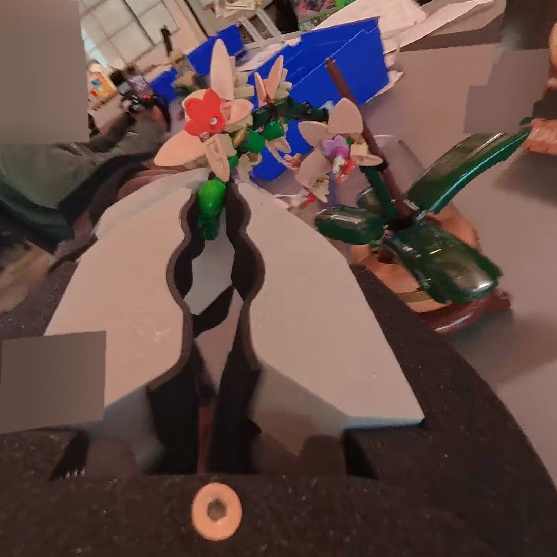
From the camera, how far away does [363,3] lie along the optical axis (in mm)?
848

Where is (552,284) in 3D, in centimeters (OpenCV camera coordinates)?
(17.9, 0.0, 31.1)

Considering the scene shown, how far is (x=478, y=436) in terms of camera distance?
7.0 centimetres

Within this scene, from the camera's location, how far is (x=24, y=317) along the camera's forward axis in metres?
0.074

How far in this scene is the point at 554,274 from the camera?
315 millimetres

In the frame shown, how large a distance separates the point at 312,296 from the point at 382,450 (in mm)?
31

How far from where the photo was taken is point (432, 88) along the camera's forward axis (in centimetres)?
58.5

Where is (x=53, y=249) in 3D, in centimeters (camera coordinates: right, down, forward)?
(-61.6, -8.1, 104.8)

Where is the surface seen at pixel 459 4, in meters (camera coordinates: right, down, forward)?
(0.307, -0.477, 0.711)

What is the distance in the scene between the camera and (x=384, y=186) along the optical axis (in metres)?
0.264

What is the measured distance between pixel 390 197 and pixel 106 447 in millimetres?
243

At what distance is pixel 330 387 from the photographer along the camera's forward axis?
72 mm

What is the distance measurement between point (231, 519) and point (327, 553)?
0.011 m

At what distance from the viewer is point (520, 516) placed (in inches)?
2.44

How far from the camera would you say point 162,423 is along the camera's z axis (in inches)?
2.89

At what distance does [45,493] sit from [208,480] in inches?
0.78
